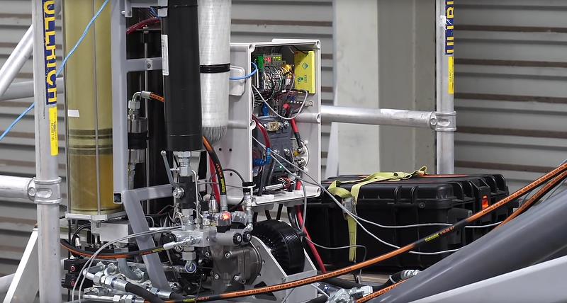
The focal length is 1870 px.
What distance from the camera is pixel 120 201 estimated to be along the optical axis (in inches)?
326

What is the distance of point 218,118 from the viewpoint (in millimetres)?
8248

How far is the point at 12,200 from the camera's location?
17759mm

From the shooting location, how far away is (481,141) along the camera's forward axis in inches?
572

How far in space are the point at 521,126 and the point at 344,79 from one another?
1.41 meters

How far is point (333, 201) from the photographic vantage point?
9.65m

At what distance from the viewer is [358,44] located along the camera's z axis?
14.3 m

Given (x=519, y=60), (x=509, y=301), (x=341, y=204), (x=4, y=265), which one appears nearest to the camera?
(x=509, y=301)

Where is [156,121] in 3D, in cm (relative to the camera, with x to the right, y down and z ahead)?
(-59, -14, 871)

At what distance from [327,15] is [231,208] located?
653cm

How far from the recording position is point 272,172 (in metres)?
9.00

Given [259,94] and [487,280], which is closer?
[487,280]

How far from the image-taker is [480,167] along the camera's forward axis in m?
14.5

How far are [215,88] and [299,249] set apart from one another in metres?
1.01

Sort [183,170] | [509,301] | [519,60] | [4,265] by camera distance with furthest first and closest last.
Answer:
[4,265], [519,60], [183,170], [509,301]

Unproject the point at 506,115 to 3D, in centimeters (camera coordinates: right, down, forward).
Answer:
(171, -28, 1435)

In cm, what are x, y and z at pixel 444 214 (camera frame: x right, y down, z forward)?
(79, 31, 921)

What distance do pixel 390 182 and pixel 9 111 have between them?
342 inches

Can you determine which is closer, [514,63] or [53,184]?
[53,184]

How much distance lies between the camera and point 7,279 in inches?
358

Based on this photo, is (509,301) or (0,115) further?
(0,115)

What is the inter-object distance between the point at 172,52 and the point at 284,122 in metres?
1.68

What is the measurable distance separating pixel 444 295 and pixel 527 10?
301 inches
